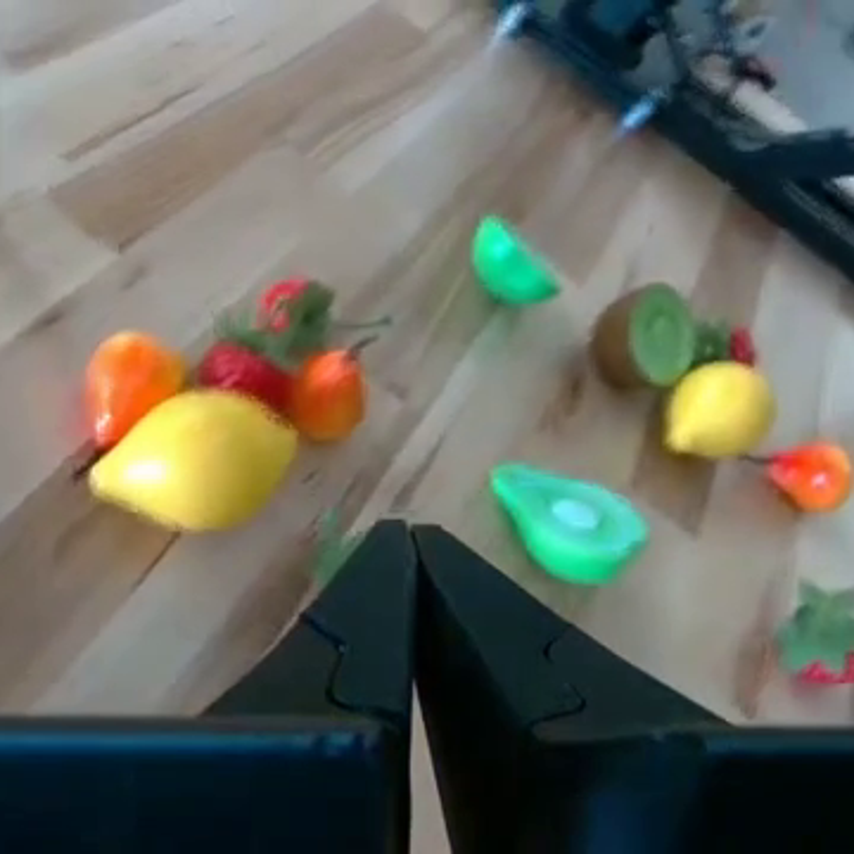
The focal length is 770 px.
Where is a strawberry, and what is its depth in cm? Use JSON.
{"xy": [826, 639], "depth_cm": 30.5}
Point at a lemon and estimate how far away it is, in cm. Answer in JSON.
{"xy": [193, 470], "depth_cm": 22.2}
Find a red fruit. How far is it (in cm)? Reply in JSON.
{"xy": [236, 368], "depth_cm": 25.4}
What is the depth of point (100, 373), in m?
0.242
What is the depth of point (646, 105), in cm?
50.7
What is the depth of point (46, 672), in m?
0.211
